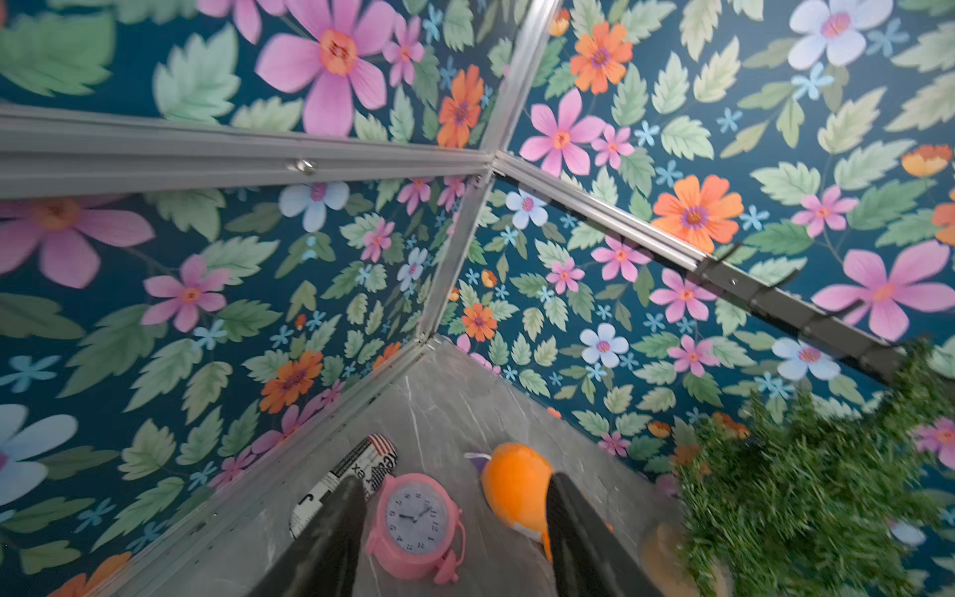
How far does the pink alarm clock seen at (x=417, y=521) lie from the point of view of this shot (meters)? 0.431
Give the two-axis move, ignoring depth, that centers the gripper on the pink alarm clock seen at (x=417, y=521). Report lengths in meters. 0.056 left, 0.344 down
